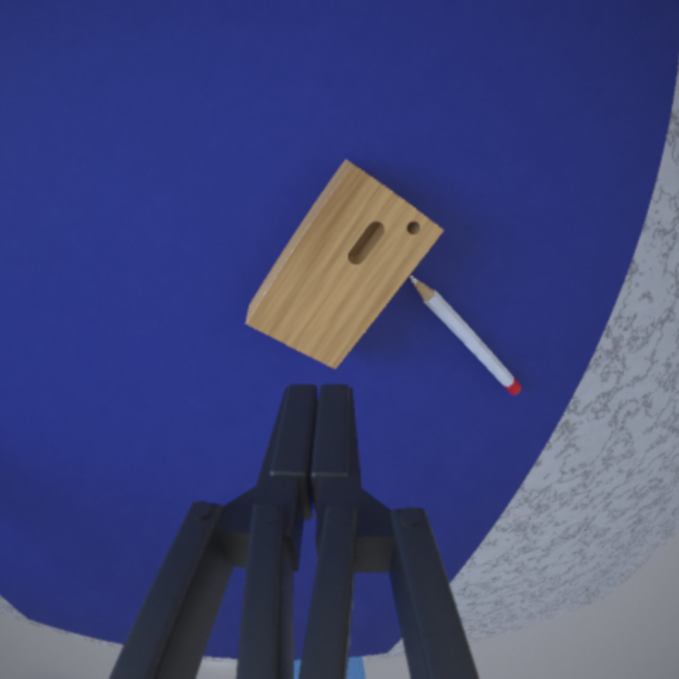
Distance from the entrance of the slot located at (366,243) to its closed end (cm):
1.4 centimetres
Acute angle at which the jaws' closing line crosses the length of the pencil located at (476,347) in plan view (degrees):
46 deg
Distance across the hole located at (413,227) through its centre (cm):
0.8 centimetres
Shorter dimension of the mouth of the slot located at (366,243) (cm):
1.0 centimetres
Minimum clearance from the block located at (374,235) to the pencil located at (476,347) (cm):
1.0 centimetres
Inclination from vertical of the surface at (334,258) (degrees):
90 deg
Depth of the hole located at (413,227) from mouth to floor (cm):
1.2 centimetres
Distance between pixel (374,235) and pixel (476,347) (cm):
11.1 centimetres
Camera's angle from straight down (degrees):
31 deg
